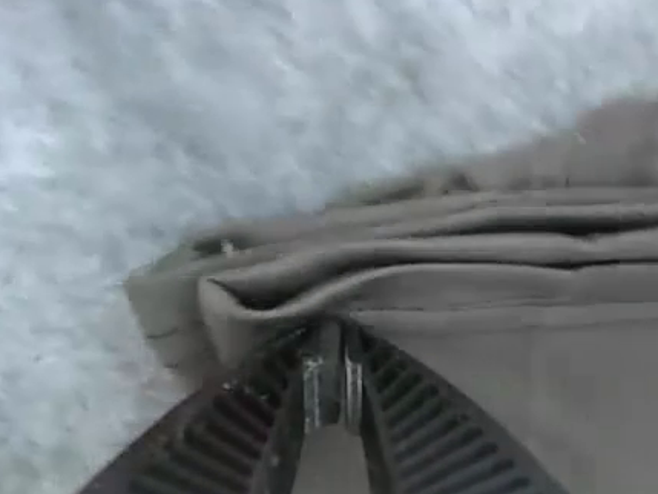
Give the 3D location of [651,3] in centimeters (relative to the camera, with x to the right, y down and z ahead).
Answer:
(6.1, -4.6, 12.7)

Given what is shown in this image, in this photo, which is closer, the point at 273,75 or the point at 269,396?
the point at 269,396

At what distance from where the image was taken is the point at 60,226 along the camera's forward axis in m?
0.143

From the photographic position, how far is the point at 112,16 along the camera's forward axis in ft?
0.424

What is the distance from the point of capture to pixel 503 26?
12.9 centimetres

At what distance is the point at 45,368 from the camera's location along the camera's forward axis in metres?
0.155

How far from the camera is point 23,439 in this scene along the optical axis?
0.161 metres

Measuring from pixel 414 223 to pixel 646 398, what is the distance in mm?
63

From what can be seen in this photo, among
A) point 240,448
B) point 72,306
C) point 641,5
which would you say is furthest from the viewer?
point 72,306

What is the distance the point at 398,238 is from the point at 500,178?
0.076ft

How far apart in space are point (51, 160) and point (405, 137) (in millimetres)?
69

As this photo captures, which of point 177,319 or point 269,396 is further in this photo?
point 177,319

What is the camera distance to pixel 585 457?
0.149 metres

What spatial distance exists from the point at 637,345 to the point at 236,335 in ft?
0.267

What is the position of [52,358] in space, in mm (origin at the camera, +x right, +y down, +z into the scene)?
(-58, 24, 154)

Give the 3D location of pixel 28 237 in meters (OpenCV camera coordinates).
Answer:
(-0.060, -0.002, 0.144)

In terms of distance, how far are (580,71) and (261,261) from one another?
73mm

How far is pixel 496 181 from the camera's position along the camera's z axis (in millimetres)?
132

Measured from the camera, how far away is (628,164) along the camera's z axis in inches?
5.03

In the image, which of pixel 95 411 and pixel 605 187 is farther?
pixel 95 411

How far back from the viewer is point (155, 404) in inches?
6.22

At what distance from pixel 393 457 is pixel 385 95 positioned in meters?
0.070

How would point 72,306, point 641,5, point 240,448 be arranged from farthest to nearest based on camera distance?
point 72,306
point 641,5
point 240,448
